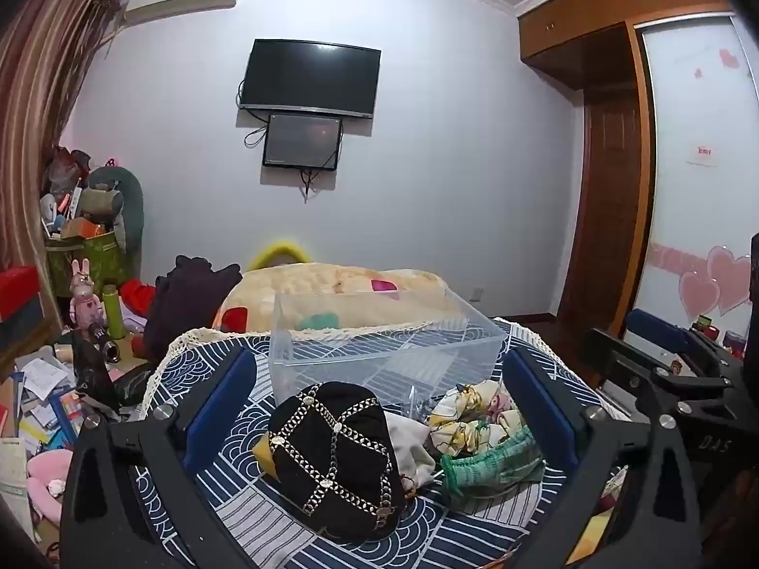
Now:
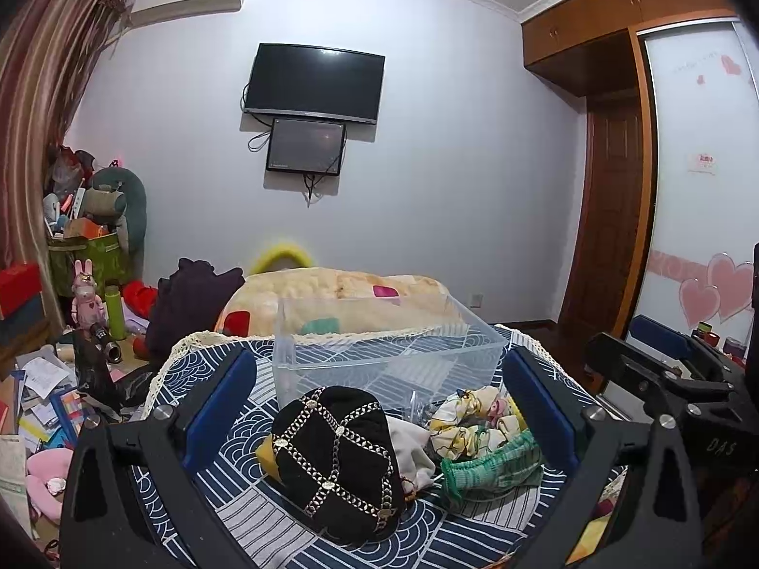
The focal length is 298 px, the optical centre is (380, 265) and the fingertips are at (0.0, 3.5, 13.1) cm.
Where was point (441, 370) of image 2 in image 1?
[440, 365]
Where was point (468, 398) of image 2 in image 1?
[468, 392]
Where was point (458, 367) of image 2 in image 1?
[458, 361]
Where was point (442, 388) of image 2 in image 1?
[441, 382]
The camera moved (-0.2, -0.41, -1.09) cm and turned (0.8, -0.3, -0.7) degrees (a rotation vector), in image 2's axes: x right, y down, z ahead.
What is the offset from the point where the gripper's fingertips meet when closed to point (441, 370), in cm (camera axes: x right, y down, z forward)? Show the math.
Same point in image 1: (440, 365)
Lens distortion: small
Corrected for the turn = (440, 365) rotated by (-0.8, 0.3, 0.7) degrees = (441, 371)
Shift in y = 371 - 370 = 1 px, too small to triangulate
Estimated depth ≈ 29.0 cm
Right of the camera ≈ 6.3 cm
Down from the camera ≈ 10.9 cm
Offset = (right, down, depth) - fingertips = (6.3, 10.9, 29.0) - (0.0, 3.5, 13.1) = (6.3, 7.4, 15.9) cm
Between the fingers? no
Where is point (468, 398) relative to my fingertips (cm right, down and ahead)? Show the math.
Same point in image 1: (468, 392)
Lens distortion: too large to triangulate
Estimated depth ≈ 24.6 cm
Right of the camera ≈ 8.1 cm
Down from the camera ≈ 12.2 cm
Offset = (right, down, depth) - fingertips = (8.1, 12.2, 24.6) - (0.0, 3.5, 13.1) = (8.1, 8.7, 11.5) cm
Between the fingers? no
